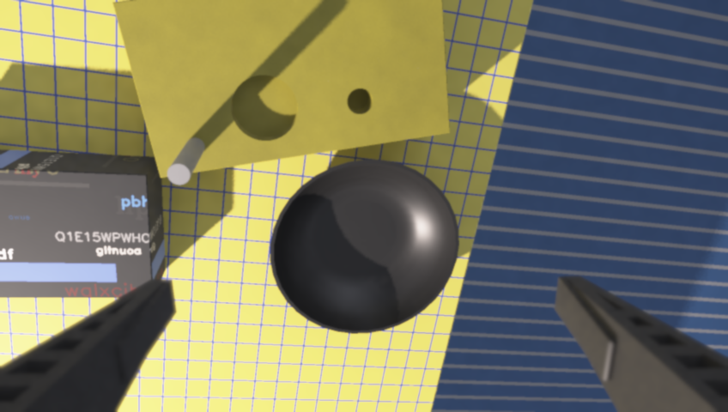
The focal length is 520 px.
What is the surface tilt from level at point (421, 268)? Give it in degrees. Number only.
45
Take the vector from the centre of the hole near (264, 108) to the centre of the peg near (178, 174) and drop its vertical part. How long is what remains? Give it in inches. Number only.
2.1
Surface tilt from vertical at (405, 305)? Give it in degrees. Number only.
31
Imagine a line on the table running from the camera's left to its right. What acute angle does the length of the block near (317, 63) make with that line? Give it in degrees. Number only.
7
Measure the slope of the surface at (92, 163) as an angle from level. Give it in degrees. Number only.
90
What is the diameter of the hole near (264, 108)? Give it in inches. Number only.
1.8
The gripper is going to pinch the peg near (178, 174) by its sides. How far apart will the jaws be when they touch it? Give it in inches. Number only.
0.5
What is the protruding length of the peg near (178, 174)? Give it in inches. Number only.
2.6
